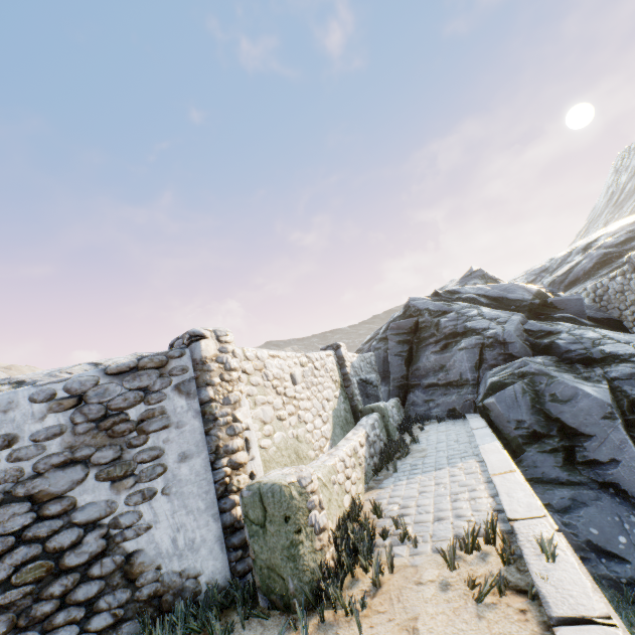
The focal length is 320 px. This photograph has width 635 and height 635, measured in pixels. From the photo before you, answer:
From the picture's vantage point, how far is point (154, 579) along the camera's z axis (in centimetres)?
354

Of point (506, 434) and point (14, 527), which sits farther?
point (506, 434)

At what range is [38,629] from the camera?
10.6ft

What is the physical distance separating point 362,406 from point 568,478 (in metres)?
5.10

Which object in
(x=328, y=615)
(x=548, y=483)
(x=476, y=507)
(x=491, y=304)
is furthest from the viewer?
(x=491, y=304)

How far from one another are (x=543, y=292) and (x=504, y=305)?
161 cm

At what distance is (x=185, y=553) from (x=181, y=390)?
182 centimetres

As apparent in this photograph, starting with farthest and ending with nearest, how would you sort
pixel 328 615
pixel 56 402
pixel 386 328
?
1. pixel 386 328
2. pixel 56 402
3. pixel 328 615

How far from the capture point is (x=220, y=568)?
145 inches

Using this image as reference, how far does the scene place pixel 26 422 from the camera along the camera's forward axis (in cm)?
368

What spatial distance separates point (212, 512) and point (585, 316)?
12.1m

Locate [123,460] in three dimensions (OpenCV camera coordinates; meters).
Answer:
(-2.27, 1.68, 3.77)

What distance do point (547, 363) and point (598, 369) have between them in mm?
1116

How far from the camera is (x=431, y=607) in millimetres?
2748

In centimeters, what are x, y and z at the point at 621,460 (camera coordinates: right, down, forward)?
(657, 311, 696)

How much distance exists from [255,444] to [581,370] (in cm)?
892

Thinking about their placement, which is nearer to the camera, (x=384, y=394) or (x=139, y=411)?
(x=139, y=411)

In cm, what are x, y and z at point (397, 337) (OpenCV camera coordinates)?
(327, 86, 1324)

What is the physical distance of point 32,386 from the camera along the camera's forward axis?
381 cm

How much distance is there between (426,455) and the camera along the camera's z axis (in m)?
7.15

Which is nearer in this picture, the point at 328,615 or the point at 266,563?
the point at 328,615

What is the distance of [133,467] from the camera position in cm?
378

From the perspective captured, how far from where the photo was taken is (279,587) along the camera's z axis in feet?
10.7
